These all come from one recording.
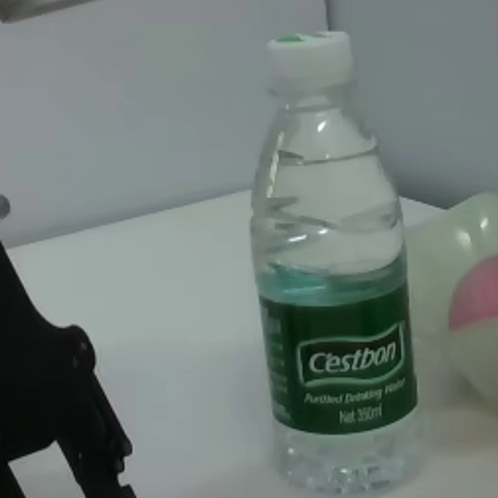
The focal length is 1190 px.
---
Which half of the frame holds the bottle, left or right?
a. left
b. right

b. right

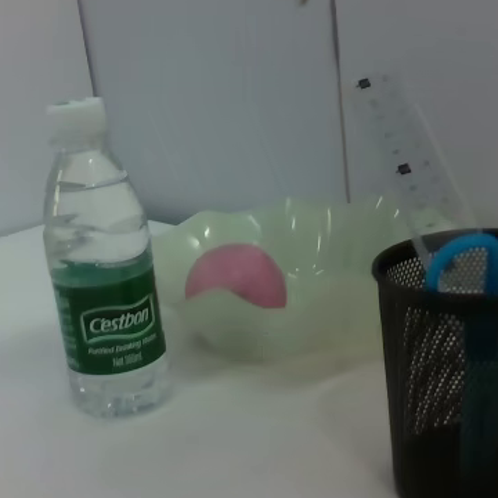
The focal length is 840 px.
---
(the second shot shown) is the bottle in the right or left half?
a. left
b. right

a. left

